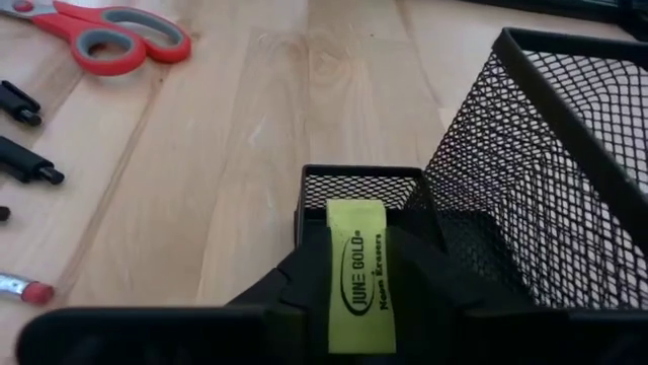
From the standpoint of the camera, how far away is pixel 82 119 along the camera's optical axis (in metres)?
0.172

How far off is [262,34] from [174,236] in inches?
6.79

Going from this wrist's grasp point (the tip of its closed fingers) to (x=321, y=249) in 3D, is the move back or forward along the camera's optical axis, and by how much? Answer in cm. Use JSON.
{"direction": "back", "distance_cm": 2.3}

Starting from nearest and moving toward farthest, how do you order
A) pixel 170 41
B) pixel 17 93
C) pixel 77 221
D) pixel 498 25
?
pixel 77 221
pixel 17 93
pixel 170 41
pixel 498 25

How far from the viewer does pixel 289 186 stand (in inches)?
6.65

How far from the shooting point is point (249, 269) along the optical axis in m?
0.140

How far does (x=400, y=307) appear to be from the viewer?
0.088m

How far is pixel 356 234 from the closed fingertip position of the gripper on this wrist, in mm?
10

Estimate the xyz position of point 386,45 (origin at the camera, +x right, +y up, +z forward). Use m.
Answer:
(0.050, 0.113, 0.269)

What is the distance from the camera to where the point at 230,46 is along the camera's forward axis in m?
0.233

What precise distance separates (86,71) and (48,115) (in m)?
0.039

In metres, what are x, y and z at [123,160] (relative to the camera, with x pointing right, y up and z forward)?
(-0.099, 0.011, 0.161)

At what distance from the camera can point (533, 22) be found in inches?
13.58

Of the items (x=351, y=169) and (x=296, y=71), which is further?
(x=296, y=71)

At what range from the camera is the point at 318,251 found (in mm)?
85

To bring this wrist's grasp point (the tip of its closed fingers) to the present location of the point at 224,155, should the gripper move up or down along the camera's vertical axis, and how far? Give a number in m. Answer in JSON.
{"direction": "up", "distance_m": 0.033}

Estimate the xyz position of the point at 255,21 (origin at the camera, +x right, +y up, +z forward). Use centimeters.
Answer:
(-5.4, 12.7, 25.7)

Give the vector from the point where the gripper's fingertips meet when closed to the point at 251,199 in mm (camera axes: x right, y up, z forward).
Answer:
(-46, 11, 51)

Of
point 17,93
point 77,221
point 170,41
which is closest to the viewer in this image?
point 77,221

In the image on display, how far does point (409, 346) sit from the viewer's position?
0.084m

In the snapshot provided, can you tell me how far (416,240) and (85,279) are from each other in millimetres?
125

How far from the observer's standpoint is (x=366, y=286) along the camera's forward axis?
9.2 cm

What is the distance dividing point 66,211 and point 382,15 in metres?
0.281

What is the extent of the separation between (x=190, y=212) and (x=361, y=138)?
10.5 centimetres

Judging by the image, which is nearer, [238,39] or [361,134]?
[361,134]

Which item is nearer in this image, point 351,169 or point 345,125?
point 351,169

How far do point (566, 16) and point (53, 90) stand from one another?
486 millimetres
